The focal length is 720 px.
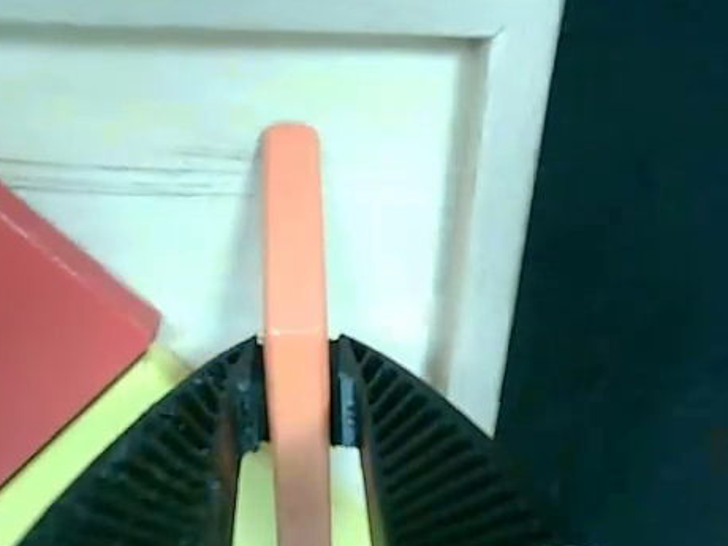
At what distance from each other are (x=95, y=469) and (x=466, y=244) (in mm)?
74

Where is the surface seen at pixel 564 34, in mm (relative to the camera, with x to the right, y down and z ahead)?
(33, -40, 120)

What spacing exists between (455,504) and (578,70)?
7.5 centimetres

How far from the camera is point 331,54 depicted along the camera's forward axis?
0.383 feet

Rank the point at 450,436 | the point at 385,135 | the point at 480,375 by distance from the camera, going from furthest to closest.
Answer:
the point at 480,375 > the point at 385,135 > the point at 450,436

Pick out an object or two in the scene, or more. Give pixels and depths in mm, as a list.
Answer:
- square wooden tray (515,133): 125 mm

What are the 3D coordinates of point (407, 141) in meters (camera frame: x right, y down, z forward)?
(0.008, -0.023, 0.125)

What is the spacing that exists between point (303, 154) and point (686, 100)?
0.068 metres

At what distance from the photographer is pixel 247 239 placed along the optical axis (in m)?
0.127

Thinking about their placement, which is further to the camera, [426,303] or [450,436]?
[426,303]

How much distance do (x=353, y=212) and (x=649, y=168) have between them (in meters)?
0.054

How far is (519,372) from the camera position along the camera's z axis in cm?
14.4

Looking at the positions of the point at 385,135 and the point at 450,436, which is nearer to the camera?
the point at 450,436

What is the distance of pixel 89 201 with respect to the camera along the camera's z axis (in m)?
0.120

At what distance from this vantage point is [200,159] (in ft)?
0.394

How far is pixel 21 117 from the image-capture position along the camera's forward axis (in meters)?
0.113

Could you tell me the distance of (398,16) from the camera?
0.379 ft

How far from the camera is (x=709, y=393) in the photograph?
0.152 metres
